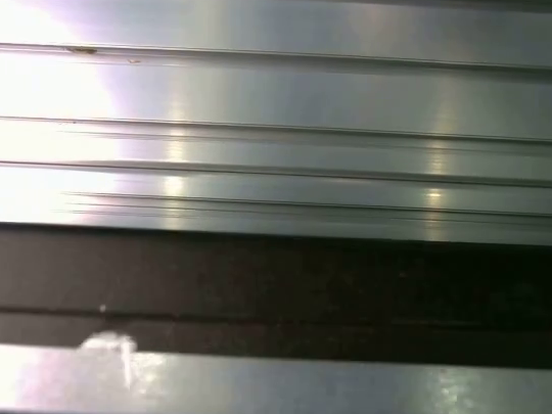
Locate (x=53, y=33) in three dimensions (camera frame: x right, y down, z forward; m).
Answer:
(-0.121, -0.094, 0.218)

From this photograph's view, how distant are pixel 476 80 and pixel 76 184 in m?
0.232

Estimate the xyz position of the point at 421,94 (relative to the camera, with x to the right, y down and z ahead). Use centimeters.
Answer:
(8.0, -6.2, 22.1)

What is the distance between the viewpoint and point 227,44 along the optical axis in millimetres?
219

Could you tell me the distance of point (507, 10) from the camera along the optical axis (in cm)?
22.0

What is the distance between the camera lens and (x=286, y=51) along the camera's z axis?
0.220 meters

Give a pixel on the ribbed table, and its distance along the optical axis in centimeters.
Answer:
(277,94), 22.1 centimeters

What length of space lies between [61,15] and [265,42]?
0.365ft

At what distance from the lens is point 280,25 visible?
0.720ft

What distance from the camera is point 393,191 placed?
0.230m

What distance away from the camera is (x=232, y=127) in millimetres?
224

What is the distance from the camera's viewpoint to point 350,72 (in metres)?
0.221

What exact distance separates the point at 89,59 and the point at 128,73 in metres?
0.022

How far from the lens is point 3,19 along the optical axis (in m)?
0.218
